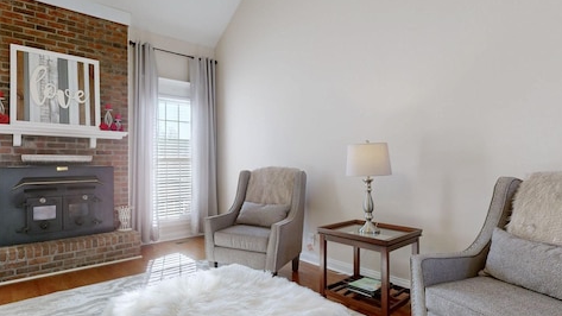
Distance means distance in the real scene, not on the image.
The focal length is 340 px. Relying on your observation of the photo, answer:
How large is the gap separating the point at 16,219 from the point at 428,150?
3.82 m

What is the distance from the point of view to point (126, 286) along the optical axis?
285 cm

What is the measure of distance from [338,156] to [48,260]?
301 centimetres

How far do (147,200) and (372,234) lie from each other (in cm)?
290

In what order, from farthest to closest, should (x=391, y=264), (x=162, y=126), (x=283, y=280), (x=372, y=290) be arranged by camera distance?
(x=162, y=126)
(x=391, y=264)
(x=372, y=290)
(x=283, y=280)

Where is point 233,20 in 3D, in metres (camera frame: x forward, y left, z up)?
(4.74, 0.68, 1.91)

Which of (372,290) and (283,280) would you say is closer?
(283,280)

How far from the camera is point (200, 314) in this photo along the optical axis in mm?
1436

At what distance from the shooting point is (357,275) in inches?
124

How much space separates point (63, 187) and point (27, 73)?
1.22 m

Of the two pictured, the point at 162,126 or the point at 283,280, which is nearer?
the point at 283,280

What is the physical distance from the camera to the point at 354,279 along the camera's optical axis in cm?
305

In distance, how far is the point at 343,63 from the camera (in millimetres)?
3445

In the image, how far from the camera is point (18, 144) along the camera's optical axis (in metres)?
3.20

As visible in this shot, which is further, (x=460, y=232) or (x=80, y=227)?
(x=80, y=227)

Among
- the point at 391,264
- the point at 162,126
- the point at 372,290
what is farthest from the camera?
the point at 162,126

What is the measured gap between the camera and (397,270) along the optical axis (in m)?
3.08

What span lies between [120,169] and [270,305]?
3.13 meters

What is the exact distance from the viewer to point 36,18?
3.35 metres

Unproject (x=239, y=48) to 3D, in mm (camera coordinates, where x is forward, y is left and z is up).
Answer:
(4643, 583, 1499)

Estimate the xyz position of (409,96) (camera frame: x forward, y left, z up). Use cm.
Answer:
(299, -106, 51)

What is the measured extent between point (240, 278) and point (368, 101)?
210 cm

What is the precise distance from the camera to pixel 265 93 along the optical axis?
425cm
